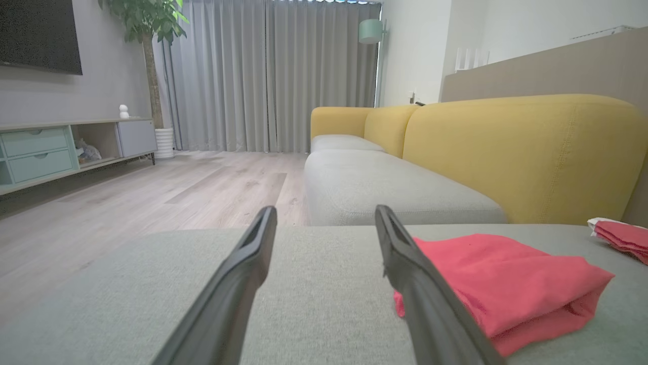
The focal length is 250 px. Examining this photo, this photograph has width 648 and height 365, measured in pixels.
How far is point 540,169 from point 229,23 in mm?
3793

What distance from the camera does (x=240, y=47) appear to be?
3.274m

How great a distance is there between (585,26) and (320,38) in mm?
2909

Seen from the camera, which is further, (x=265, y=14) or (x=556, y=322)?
(x=265, y=14)

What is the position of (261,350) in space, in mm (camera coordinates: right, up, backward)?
(-56, -143, -222)

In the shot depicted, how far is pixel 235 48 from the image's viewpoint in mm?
3276

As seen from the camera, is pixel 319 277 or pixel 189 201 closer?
pixel 319 277

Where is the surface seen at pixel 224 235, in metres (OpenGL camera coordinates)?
(-0.179, -0.077, -0.447)

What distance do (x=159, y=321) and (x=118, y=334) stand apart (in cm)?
3.6

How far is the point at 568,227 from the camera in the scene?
0.512m

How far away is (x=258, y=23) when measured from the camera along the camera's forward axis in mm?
3204

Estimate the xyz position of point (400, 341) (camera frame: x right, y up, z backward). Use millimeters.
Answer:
(73, -141, -231)

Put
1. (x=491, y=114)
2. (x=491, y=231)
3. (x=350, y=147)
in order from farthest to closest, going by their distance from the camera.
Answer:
(x=350, y=147), (x=491, y=114), (x=491, y=231)

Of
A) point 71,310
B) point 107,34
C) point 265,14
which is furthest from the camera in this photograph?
point 265,14

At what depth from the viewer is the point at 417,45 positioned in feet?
7.101

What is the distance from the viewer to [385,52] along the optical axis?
10.093 feet

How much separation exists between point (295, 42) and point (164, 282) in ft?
12.059

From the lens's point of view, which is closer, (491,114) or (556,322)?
(556,322)

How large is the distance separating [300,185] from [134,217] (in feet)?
3.669

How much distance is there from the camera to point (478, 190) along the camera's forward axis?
0.926 meters

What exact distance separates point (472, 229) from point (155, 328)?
20.43 inches

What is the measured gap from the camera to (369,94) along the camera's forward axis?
3.533m

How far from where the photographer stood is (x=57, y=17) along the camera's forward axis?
171.8cm
